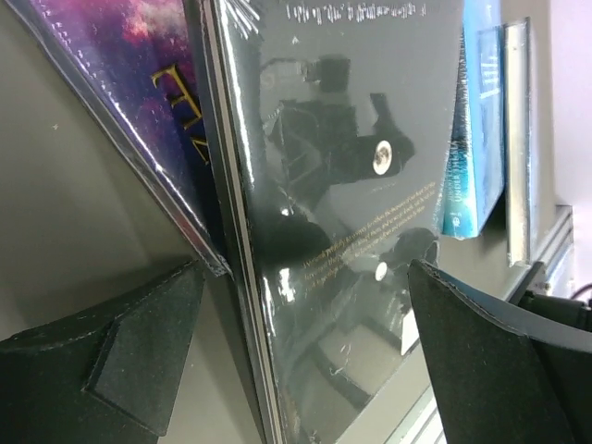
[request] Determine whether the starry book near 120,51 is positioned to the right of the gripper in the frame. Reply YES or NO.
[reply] NO.
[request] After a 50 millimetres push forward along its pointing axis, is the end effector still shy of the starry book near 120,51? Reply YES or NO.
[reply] NO.
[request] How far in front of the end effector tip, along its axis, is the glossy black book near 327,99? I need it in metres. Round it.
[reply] I'd say 0.03 metres.
